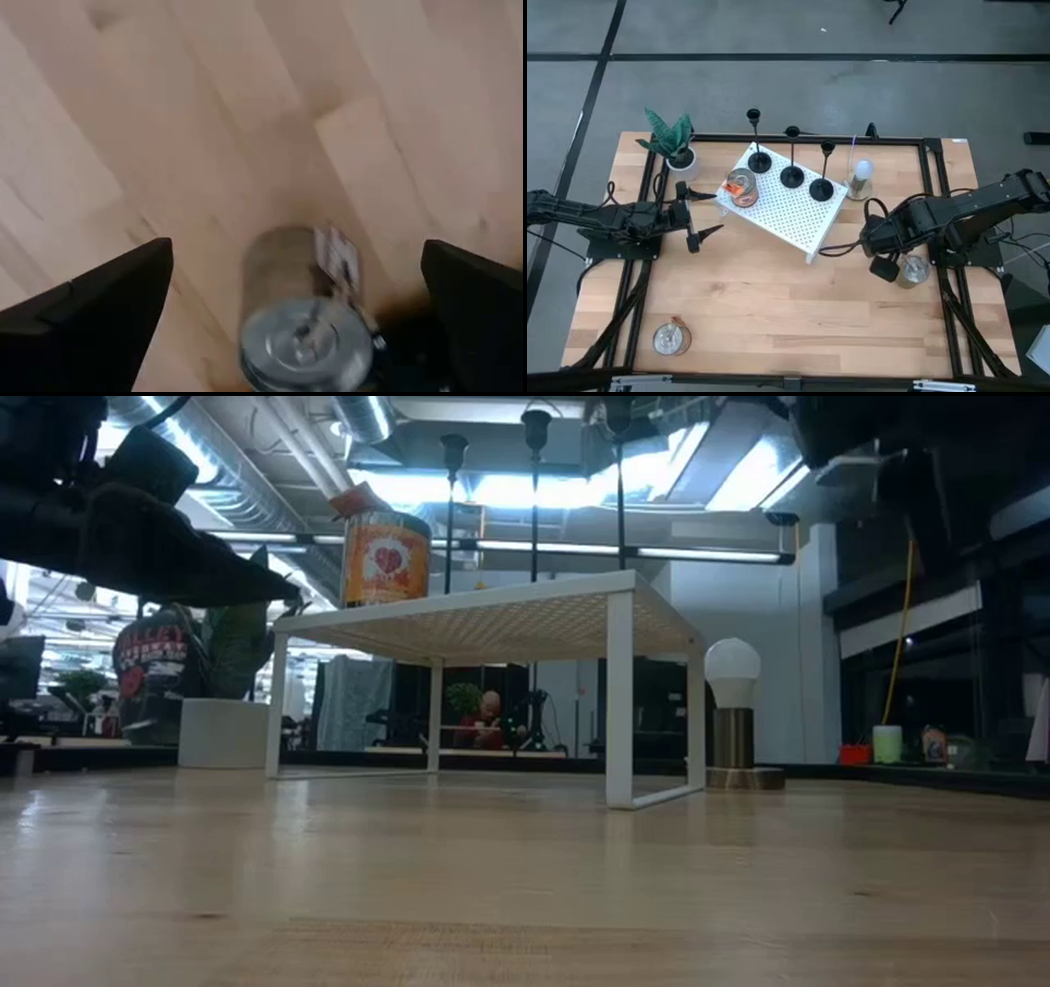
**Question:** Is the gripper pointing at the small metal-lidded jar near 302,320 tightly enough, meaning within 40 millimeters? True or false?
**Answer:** false

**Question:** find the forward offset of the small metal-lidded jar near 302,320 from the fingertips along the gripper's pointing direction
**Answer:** around 60 millimeters

